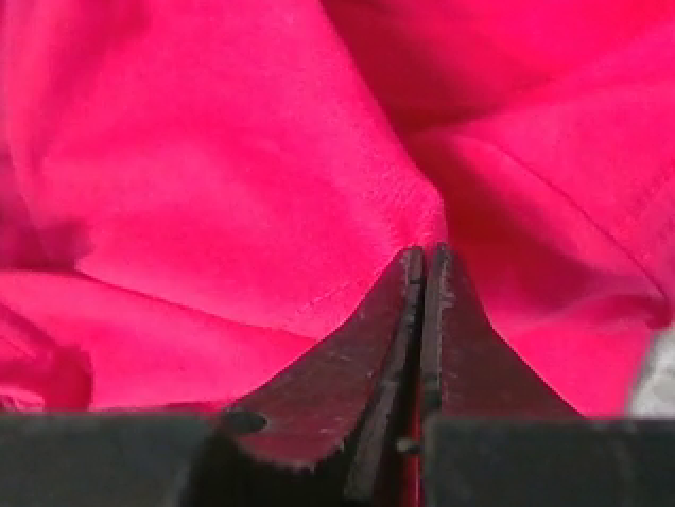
<question>How far away from the viewer does the point at [608, 247] sit in m? Answer in a sentence.</question>
<answer>From where the picture was taken, the point at [608, 247] is about 0.167 m away.</answer>
<question>Need depth of the point at [257, 474] from the camera. I need it in m. Answer in a sentence.</question>
<answer>The photo places the point at [257, 474] at a depth of 0.044 m.</answer>
<question>Is the camera closer to the point at [650, 54] than to the point at [179, 344]? (Y/N)</question>
<answer>Y.</answer>
<question>What depth does the camera see the point at [648, 340] at in m? Answer in a sentence.</question>
<answer>The camera depth at the point at [648, 340] is 0.194 m.</answer>
<question>Estimate depth: the point at [395, 376]. I need it in m. Answer in a sentence.</question>
<answer>Along the camera's viewing axis, the point at [395, 376] is 0.092 m out.</answer>
<question>Find the distance between the point at [200, 179] and the camera. I need it in m. Answer in a sentence.</question>
<answer>The photo places the point at [200, 179] at a depth of 0.218 m.</answer>
<question>I'd like to know the distance between the point at [200, 179] and the point at [648, 340]. I need it in m. Answer in a sentence.</question>
<answer>The estimated distance from the point at [648, 340] to the point at [200, 179] is 0.118 m.</answer>
<question>Estimate the distance that separates the point at [395, 376] and the point at [257, 474]. I need it in m. Answer in a sentence.</question>
<answer>A straight line from the point at [395, 376] to the point at [257, 474] would be 0.049 m long.</answer>
